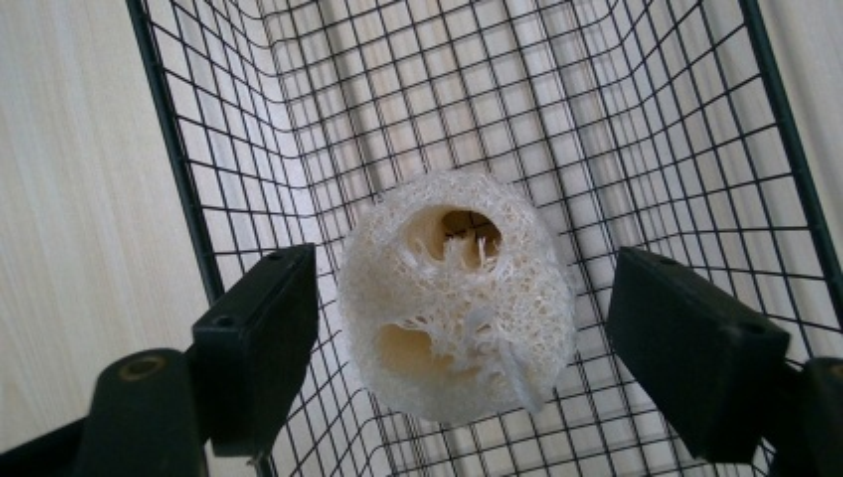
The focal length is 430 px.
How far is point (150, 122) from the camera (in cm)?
20.1
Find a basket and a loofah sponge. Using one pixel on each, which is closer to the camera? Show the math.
Basket: at (607, 100), depth ≈ 17.5 cm
Loofah sponge: at (458, 295), depth ≈ 8.3 cm
Compare the depths: 8.3 < 17.5
Answer: loofah sponge
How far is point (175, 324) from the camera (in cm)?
20.1
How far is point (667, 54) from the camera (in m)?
0.17
